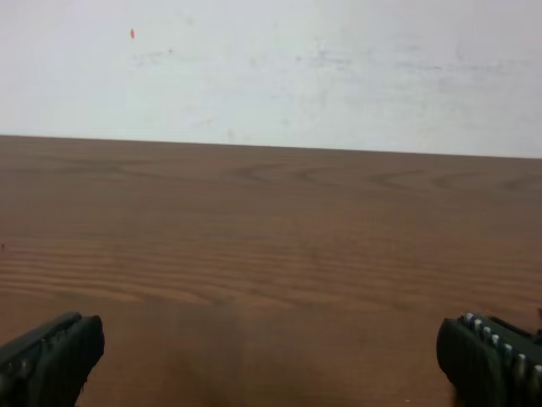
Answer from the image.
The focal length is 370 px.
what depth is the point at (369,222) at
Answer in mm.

441 millimeters

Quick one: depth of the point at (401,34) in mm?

529 millimeters

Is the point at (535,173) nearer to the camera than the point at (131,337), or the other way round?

the point at (131,337)

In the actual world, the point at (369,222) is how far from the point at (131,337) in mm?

287 millimeters

